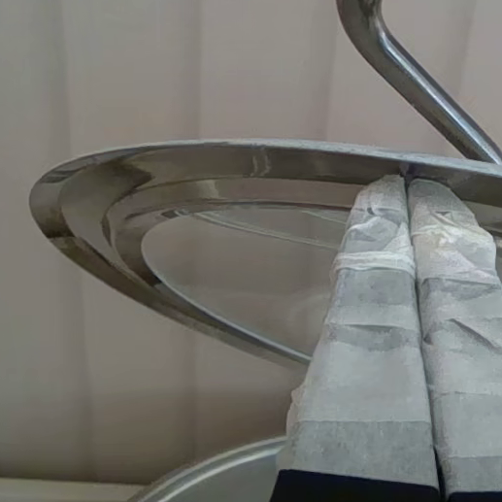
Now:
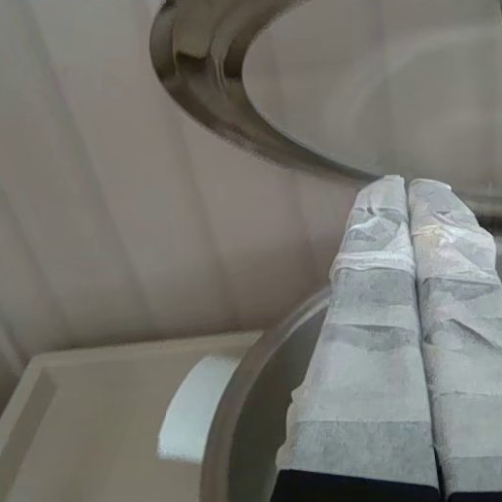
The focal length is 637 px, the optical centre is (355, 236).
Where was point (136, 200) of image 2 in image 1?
[6, 317]
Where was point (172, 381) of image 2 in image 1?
out of view
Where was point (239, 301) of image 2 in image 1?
[100, 448]
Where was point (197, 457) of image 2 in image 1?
out of view
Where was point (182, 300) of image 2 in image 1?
[32, 435]
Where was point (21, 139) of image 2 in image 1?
out of view
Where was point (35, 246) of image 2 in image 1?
out of view
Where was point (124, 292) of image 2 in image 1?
out of view
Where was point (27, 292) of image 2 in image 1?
out of view
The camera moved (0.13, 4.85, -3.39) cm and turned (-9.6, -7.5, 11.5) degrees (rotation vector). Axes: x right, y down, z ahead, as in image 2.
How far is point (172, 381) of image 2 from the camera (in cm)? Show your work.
Match in image 1: out of view, so can't triangulate
Estimated depth ≈ 52.0 cm
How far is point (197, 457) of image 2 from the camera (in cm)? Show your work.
Match in image 1: out of view, so can't triangulate
Estimated depth ≈ 36.6 cm
